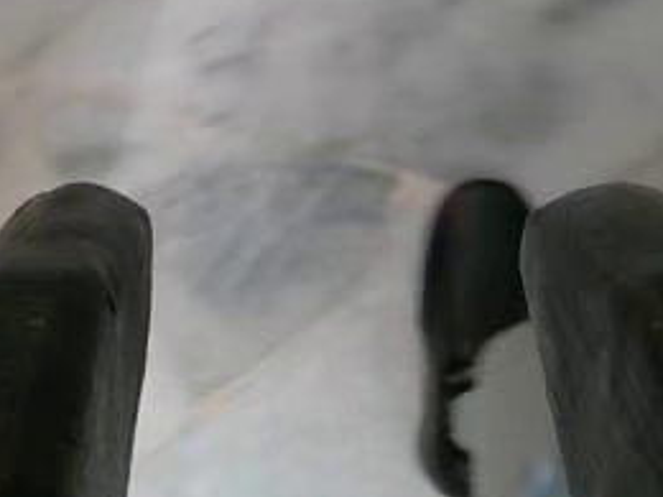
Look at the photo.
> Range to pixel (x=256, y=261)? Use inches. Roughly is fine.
26
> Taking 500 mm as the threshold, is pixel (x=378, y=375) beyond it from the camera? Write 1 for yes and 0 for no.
1
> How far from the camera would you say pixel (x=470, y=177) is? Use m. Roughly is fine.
0.64
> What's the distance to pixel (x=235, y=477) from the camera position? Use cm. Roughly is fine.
66
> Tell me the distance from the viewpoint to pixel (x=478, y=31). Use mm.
631
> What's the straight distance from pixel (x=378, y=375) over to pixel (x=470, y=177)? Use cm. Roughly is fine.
14
